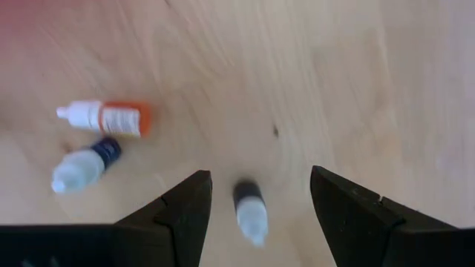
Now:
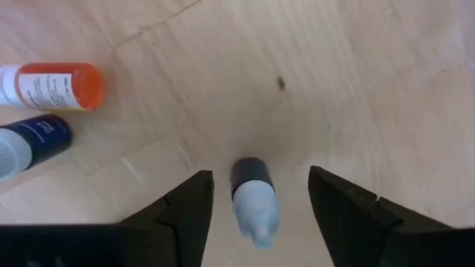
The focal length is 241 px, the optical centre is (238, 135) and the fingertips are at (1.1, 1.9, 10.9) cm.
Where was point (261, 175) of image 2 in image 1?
[255, 193]
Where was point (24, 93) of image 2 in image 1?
[103, 122]
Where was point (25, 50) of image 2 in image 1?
[99, 90]
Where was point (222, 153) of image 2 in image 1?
[228, 174]
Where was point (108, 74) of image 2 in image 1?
[155, 112]
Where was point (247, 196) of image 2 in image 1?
[246, 209]
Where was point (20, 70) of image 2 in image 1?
[102, 106]
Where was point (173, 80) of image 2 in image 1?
[200, 121]
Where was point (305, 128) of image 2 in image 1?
[288, 163]
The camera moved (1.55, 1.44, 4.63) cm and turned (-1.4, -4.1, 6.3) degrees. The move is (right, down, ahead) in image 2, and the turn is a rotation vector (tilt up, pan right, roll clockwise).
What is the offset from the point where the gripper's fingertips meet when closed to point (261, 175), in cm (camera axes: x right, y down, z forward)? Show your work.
Match in image 1: (255, 193)
Lens distortion: small
With the camera's turn undone = (255, 193) rotated by (1.4, 4.1, -6.3) degrees = (278, 184)
Shift in x = 278 − 261 = 17 px
Pixels from centre = 278 − 238 = 40 px
Depth = (focal length × move right − pixels from centre × move ahead) / shift = (241 × 1.55 − 40 × 4.63) / 17 = (373.55 − 185.2) / 17 = 188.35 / 17 = 11.1 cm
Right of the camera = (x − centre x) × depth / focal length = (261 − 238) × 11.1 / 241 = 1.1 cm
Down from the camera = (y − centre y) × depth / focal length = (175 − 135) × 11.1 / 241 = 1.8 cm
Offset = (right, down, depth) − fingertips = (1.1, 1.8, 11.1) − (1.1, 1.9, 10.9) = (0.0, -0.1, 0.2) cm
Between the fingers? yes
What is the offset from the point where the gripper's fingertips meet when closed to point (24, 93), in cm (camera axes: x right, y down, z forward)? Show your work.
Match in image 1: (103, 122)
Lens distortion: small
With the camera's turn undone = (103, 122) rotated by (1.4, 4.1, -6.3) degrees = (124, 130)
Shift in x = 124 − 24 = 100 px
Pixels from centre = 124 − 238 = -114 px
Depth = (focal length × move right − pixels from centre × move ahead) / shift = (241 × 1.55 − (-114) × 4.63) / 100 = (373.55 − (-527.82)) / 100 = 901.37 / 100 = 9.0 cm
Right of the camera = (x − centre x) × depth / focal length = (24 − 238) × 9.0 / 241 = -8.0 cm
Down from the camera = (y − centre y) × depth / focal length = (93 − 135) × 9.0 / 241 = -1.6 cm
Offset = (right, down, depth) − fingertips = (-8.0, -1.6, 9.0) − (1.1, 1.9, 10.9) = (-9.1, -3.5, -1.9) cm
Between the fingers? no
